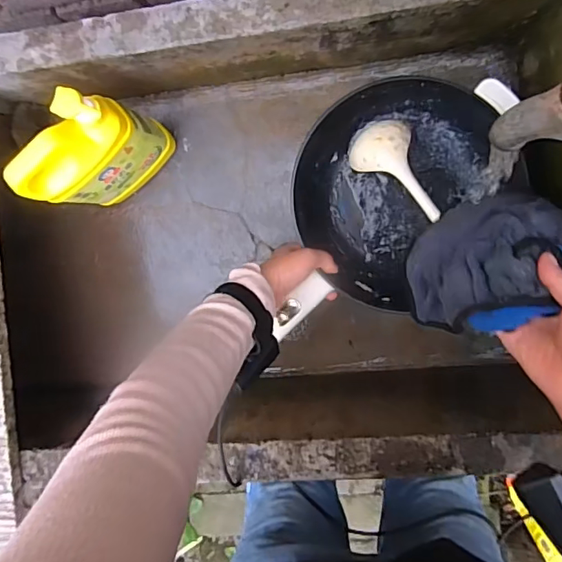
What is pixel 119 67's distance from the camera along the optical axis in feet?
1.883

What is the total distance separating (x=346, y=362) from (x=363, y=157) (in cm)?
31.7

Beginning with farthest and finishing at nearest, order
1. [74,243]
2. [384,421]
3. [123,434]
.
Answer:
[74,243] → [384,421] → [123,434]

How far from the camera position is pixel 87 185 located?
2.063 feet

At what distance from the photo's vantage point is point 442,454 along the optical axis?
540 millimetres

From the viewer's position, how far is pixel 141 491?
0.291 meters

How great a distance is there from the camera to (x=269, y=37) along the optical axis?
0.512 metres

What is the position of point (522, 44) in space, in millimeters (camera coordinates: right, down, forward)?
(316, -312, 615)

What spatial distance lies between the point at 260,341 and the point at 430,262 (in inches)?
7.28

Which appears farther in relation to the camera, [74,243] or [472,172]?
[74,243]

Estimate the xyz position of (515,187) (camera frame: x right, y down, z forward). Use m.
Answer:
(0.273, -0.113, 0.564)

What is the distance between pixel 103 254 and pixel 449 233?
583 millimetres

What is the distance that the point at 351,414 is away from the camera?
620 millimetres

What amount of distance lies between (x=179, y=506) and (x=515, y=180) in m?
0.485

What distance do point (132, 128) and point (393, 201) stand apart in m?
0.344

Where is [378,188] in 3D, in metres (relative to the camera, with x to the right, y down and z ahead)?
(0.132, -0.128, 0.653)

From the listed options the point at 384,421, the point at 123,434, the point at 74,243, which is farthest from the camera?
the point at 74,243

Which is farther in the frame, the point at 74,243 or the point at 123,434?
the point at 74,243

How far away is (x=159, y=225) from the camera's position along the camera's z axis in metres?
0.782

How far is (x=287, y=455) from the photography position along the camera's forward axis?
57.0 cm

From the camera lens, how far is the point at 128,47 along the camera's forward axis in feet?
1.712

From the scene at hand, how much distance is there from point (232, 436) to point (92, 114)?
38.9cm
